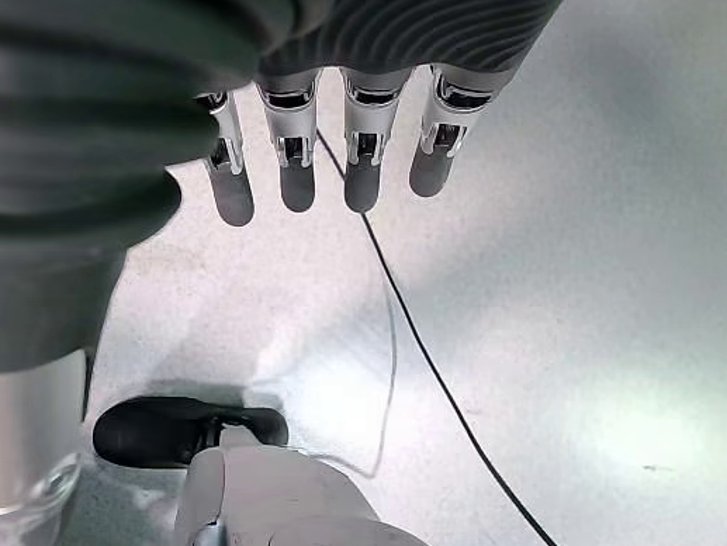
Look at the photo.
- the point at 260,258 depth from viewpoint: 55 centimeters
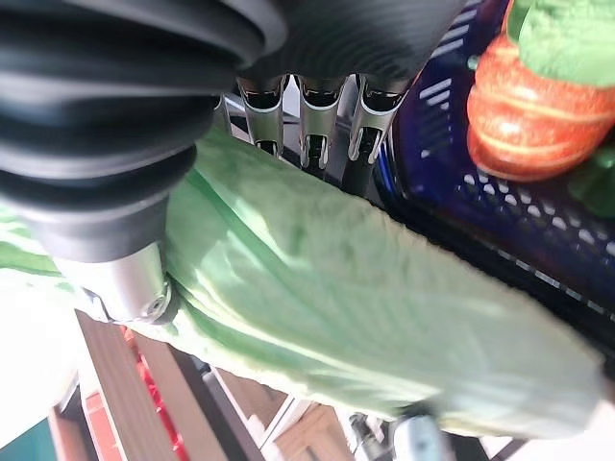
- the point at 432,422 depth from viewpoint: 12 centimeters
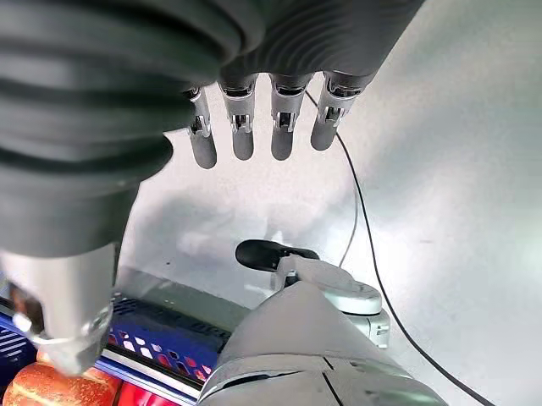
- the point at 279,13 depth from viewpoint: 7 centimeters
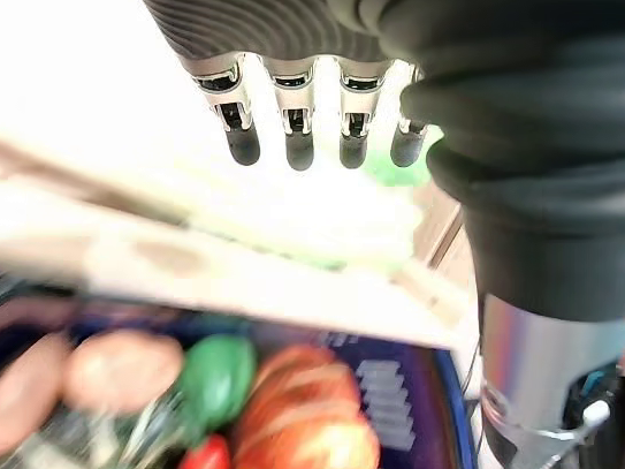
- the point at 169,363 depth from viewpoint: 34 centimeters
